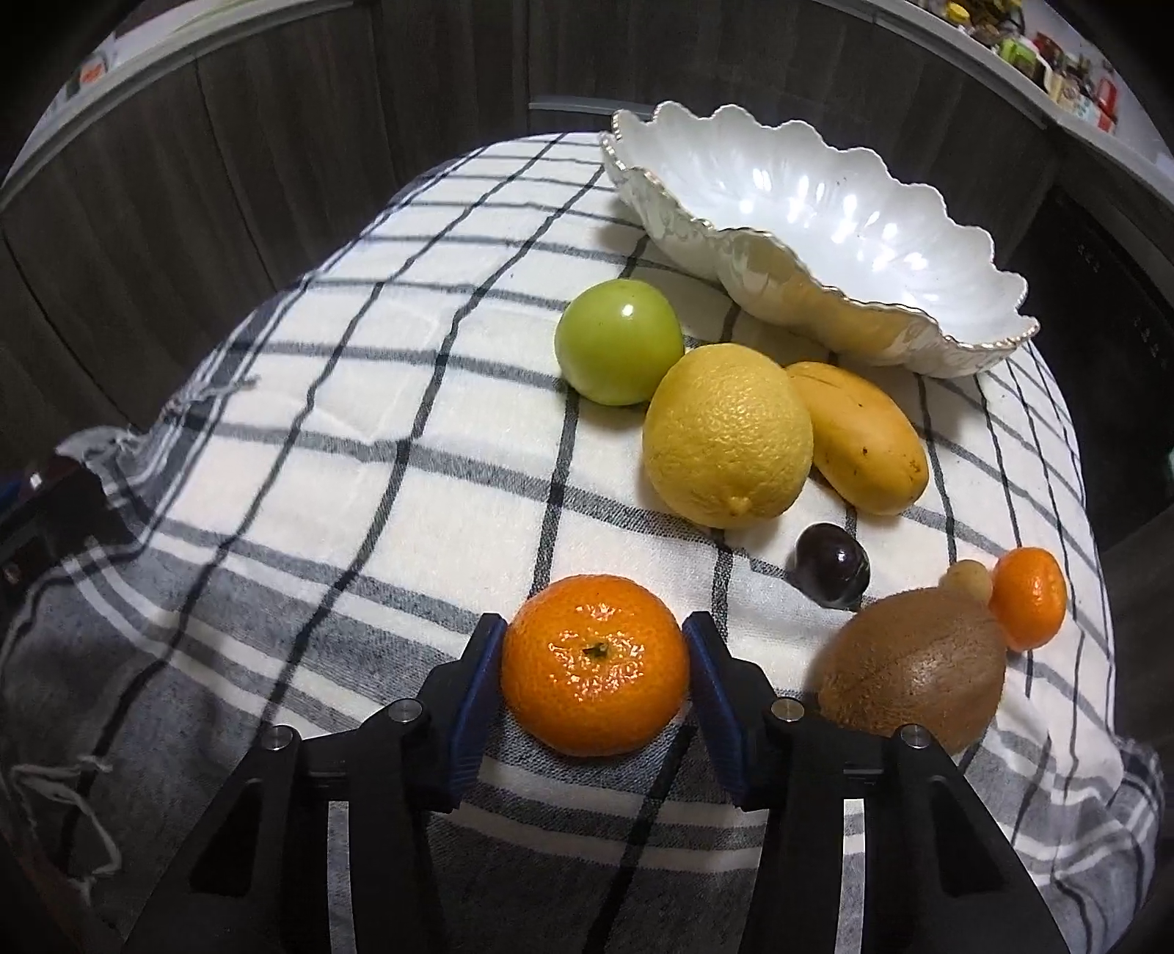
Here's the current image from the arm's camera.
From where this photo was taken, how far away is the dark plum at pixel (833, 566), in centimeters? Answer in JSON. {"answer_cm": 12.7}
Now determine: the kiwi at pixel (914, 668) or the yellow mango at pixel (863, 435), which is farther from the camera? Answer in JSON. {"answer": "yellow mango"}
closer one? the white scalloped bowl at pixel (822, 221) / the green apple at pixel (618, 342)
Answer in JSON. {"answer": "green apple"}
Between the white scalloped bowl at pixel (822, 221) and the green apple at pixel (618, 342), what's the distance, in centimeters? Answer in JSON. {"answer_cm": 27.0}
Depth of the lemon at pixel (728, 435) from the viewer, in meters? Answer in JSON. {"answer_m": 0.116}
